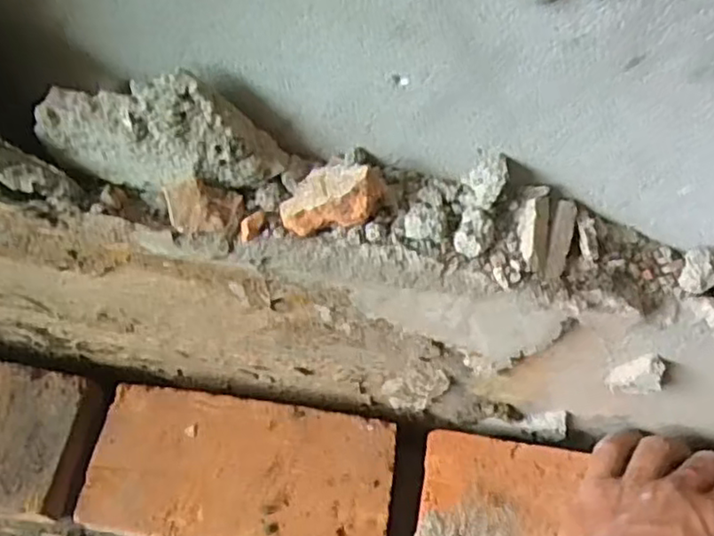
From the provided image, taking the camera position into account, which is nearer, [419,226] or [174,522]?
[419,226]

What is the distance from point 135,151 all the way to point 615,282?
22.0 centimetres

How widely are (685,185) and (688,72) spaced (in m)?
0.065

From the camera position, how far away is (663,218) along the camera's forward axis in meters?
0.309

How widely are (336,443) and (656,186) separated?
0.250 metres

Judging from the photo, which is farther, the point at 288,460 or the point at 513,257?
the point at 288,460

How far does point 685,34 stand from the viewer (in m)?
0.226

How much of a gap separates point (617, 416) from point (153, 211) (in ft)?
1.029

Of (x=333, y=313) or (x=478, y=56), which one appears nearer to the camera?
(x=478, y=56)

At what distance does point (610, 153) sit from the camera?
0.282 m

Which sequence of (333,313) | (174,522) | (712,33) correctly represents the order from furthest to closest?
1. (174,522)
2. (333,313)
3. (712,33)

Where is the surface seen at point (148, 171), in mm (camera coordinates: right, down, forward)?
(-91, -42, 294)

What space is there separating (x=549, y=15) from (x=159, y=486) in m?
0.347

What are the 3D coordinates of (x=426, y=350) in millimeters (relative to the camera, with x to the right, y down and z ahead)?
(40, 47, 382)

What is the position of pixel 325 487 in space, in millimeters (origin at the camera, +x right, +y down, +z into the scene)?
(-19, 138, 419)

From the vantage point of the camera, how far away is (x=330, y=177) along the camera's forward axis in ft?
0.953

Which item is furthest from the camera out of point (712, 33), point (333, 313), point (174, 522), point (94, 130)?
point (174, 522)

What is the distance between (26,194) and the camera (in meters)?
0.288

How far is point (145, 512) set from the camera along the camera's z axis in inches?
16.12

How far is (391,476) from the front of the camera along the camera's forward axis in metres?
0.425

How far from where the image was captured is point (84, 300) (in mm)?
402

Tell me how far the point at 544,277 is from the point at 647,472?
0.595 ft

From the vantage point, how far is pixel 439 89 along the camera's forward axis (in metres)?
0.265
